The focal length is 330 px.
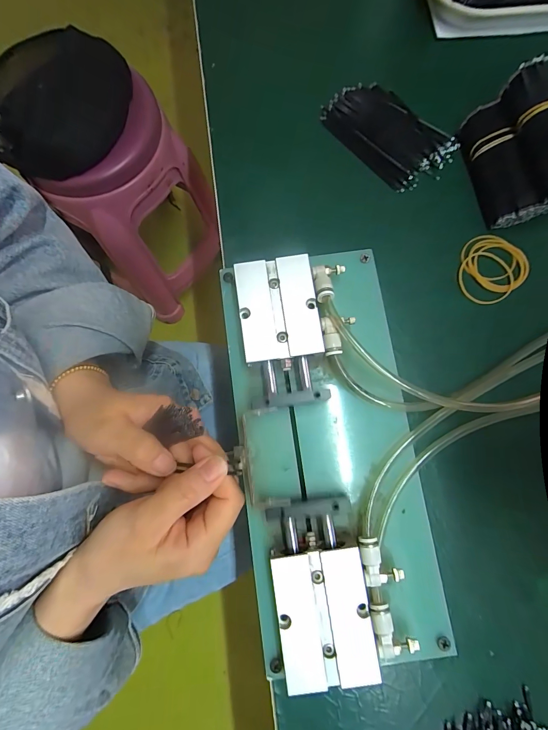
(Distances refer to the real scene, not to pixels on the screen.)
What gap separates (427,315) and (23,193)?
34.9cm

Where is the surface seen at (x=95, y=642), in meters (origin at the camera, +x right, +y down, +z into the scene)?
(-0.121, 0.188, 0.227)

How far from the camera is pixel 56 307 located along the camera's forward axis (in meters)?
0.278

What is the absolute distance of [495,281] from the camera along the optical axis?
0.274m

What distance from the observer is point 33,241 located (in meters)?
0.293

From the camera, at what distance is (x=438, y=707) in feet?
0.705

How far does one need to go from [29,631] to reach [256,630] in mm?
834

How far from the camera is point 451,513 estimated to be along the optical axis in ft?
0.799

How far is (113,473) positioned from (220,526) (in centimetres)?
8.7

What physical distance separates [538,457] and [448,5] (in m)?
0.407

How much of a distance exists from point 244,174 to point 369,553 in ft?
2.523

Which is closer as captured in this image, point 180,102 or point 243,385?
point 243,385

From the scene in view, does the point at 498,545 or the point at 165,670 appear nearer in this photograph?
the point at 498,545

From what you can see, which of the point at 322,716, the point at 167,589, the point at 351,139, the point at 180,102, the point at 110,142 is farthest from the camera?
the point at 180,102

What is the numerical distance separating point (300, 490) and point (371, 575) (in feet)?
0.213

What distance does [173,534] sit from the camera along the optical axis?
198mm

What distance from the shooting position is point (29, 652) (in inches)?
8.04

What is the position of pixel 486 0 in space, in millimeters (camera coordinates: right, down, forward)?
(192, -330, 303)

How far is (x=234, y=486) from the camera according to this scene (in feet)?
0.700

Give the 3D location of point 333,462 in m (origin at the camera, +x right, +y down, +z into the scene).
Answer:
(0.041, 0.068, 0.233)

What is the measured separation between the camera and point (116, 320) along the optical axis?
0.310m

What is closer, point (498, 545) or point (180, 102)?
point (498, 545)

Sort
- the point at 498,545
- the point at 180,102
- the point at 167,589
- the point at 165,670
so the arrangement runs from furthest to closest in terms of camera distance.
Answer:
the point at 180,102
the point at 165,670
the point at 167,589
the point at 498,545
